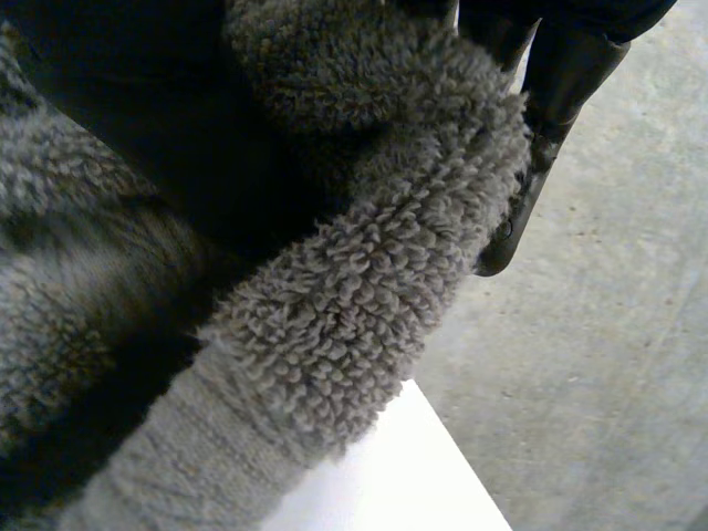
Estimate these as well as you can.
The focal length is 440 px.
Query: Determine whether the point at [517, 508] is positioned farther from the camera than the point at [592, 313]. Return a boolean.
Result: true
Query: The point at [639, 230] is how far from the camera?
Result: roughly 0.609 meters
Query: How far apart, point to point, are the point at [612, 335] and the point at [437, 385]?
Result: roughly 0.284 meters
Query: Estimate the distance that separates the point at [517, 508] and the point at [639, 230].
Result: roughly 0.494 meters
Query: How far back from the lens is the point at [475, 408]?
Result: roughly 0.643 meters
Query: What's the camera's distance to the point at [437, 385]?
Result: roughly 0.614 meters
